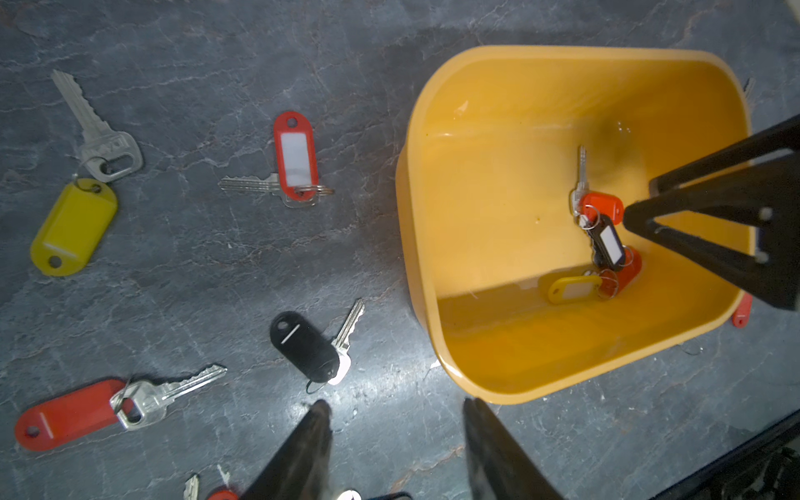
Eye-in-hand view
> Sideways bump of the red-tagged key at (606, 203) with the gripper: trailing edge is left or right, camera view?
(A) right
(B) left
(B) left
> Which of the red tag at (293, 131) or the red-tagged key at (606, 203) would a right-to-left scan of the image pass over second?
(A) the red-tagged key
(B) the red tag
(B) the red tag
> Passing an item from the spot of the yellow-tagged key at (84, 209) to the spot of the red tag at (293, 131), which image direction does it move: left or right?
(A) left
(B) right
(B) right
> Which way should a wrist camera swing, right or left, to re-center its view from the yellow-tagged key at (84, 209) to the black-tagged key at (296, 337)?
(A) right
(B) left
(A) right
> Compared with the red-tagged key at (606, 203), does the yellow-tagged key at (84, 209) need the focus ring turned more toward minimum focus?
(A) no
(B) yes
(B) yes
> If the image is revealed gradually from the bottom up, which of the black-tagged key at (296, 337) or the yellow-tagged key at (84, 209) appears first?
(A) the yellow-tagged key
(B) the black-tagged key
(B) the black-tagged key
